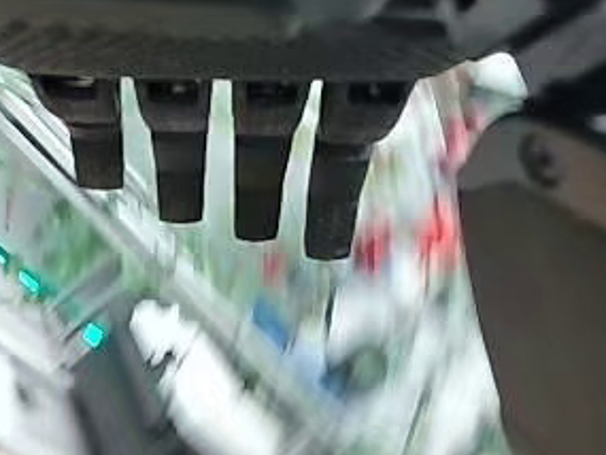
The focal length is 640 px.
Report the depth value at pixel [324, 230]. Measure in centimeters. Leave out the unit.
14.8
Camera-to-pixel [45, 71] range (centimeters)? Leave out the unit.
7.6
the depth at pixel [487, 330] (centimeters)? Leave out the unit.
8.7
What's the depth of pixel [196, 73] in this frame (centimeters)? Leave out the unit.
7.7
